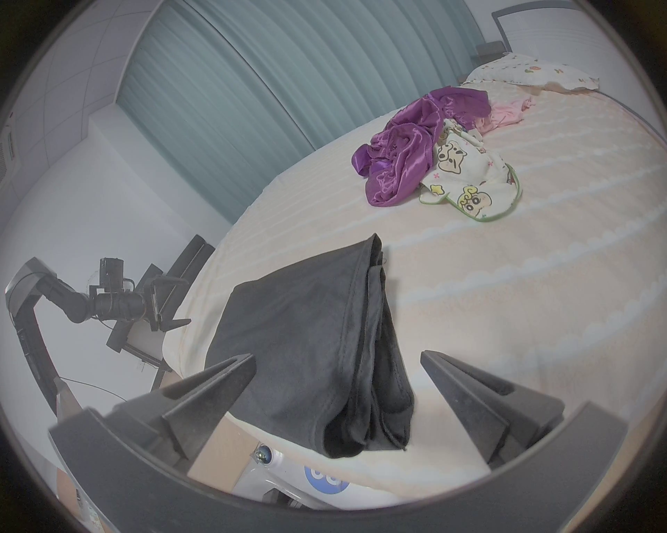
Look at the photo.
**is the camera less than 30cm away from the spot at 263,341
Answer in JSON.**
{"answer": true}

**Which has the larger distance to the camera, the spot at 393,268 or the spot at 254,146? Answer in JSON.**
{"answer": "spot at 254,146"}

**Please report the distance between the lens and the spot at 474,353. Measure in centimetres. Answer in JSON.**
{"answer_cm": 10.5}

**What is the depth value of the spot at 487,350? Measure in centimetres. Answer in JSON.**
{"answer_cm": 10.0}

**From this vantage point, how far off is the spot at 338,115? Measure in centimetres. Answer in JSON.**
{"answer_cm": 119.8}

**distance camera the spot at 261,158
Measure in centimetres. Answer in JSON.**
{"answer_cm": 158.5}

